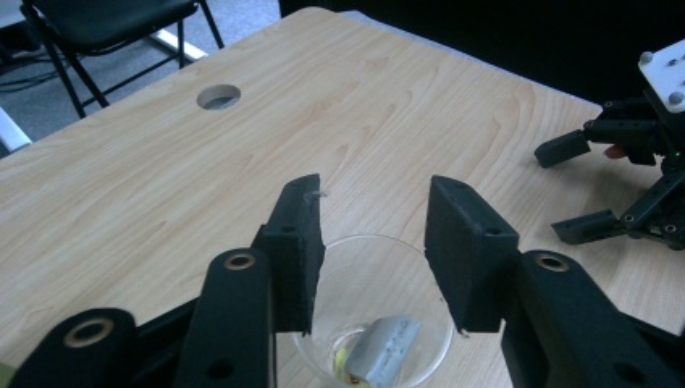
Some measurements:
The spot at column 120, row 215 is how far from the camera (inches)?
About 11.6 inches
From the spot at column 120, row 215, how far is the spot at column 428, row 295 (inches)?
About 10.3 inches
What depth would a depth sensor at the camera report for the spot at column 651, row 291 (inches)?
About 9.8 inches
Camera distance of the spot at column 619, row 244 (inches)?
About 10.7 inches
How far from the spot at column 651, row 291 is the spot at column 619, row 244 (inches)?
About 1.5 inches
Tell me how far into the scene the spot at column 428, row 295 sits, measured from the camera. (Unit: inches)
About 6.8 inches
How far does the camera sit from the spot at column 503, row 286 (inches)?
About 3.1 inches
